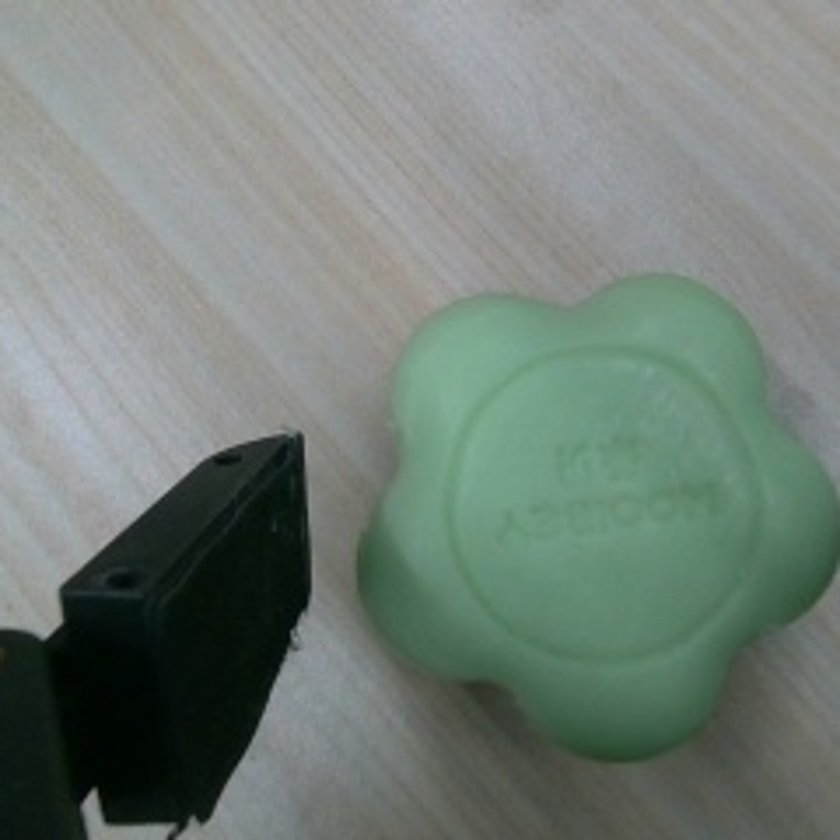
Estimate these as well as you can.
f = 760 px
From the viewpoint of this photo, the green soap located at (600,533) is 4 inches away.
